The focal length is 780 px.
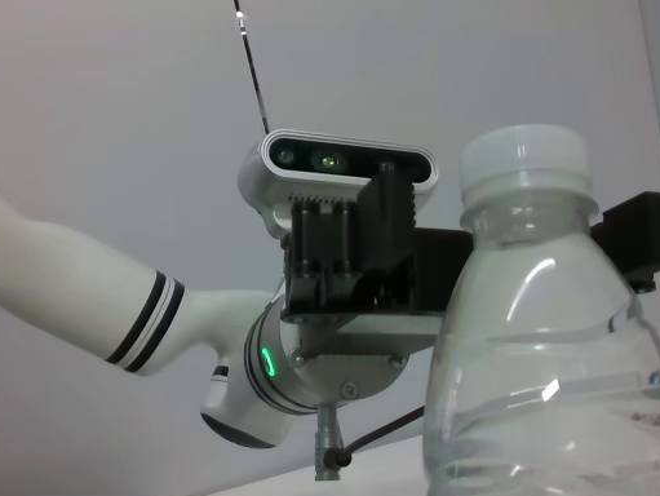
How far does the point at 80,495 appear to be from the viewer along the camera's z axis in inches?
30.20

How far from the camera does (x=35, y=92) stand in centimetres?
72.8

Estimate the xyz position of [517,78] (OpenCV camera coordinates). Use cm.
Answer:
(19.1, -17.4, 78.9)

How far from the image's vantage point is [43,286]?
0.38 metres

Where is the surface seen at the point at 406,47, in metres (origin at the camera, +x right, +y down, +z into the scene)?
(0.076, -0.200, 0.773)

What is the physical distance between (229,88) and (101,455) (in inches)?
14.61

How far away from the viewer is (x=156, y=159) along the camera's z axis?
2.465 ft

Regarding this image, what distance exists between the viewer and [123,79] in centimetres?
73.9

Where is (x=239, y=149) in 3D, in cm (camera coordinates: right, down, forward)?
(-8.8, -9.6, 76.4)

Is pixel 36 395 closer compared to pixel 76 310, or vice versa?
pixel 76 310

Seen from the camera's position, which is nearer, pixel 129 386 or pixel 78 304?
pixel 78 304

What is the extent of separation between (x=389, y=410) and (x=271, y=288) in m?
0.18

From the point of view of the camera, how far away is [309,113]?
30.30 inches

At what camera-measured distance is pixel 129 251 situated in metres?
0.75

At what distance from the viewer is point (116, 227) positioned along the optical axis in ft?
2.46

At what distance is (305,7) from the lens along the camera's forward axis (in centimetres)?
75.7

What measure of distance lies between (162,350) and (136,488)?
0.42 meters

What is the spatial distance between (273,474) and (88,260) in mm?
465

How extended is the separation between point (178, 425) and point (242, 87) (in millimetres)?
335

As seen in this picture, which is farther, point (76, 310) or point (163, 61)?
point (163, 61)

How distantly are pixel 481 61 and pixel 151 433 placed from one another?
1.609 feet
